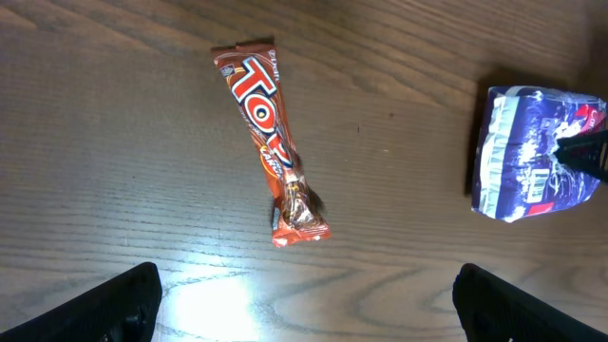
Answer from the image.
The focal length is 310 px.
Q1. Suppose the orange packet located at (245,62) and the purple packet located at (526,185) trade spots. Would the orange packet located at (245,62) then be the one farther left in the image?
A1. No

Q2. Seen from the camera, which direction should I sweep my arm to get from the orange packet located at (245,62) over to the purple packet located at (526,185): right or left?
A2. Right

